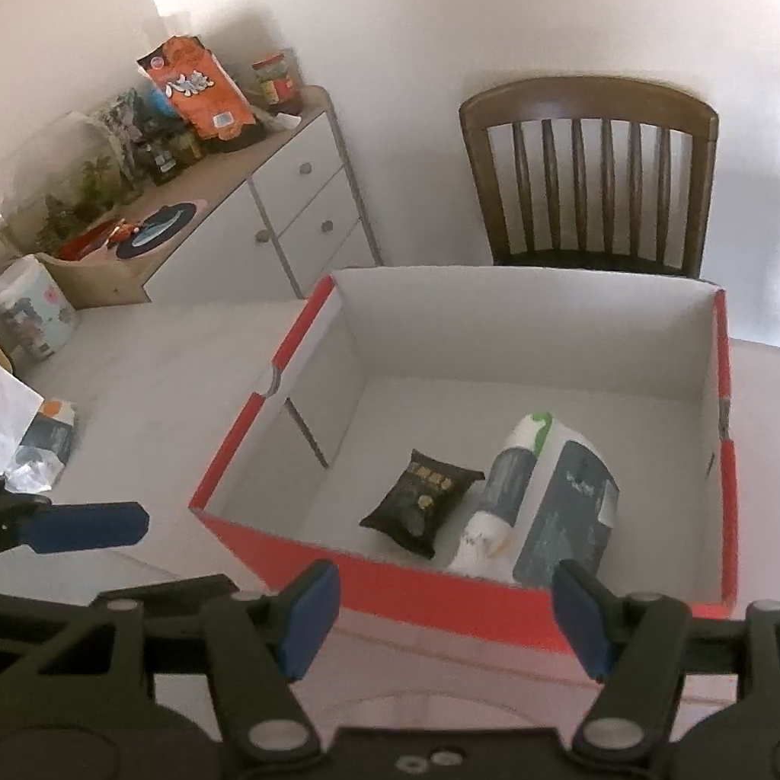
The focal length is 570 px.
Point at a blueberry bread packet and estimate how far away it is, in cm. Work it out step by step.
Pixel: (429, 490)
Edge pixels: (395, 541), (446, 463)
Span in the image = sqrt((446 - 395)**2 + (541 - 463)**2) = 93 px
Actual span ~ 6.0 cm
Distance from the camera = focal length * actual span / span in the image = 570 * 6.0 / 93 = 36.8 cm
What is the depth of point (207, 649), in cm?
7.4
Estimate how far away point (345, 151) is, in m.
1.079
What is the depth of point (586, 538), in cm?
29.9
